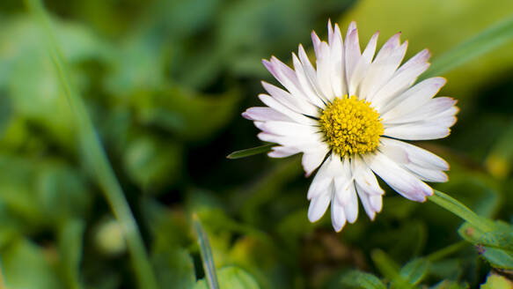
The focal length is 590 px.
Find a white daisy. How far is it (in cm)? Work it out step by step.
Position in the image: (355, 122)
Endpoints: (264, 64), (445, 175)
Span in pixels = √((445 − 264)² + (175 − 64)²) = 212 px
Real span ≈ 2.4 cm
Depth = focal length × real span / span in pixels = 590 × 2.4 / 212 = 6.7 cm
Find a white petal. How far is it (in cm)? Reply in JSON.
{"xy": [398, 177], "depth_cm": 6.6}
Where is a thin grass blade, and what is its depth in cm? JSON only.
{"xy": [251, 151], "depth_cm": 6.5}
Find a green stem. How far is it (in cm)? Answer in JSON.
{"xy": [459, 211], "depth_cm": 6.6}
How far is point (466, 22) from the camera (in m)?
0.096
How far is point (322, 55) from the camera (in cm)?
6.6
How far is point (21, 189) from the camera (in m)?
0.100
